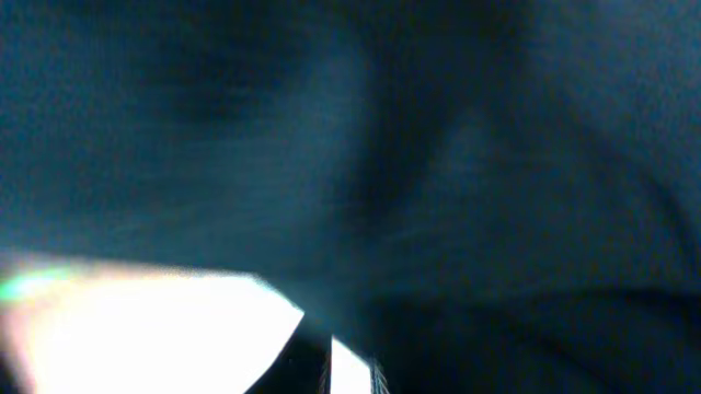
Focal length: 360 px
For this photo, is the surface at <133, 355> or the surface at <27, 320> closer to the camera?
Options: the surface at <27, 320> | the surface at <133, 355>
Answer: the surface at <133, 355>
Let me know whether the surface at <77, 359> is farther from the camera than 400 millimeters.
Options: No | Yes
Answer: No
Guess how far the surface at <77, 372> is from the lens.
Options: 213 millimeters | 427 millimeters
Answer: 213 millimeters
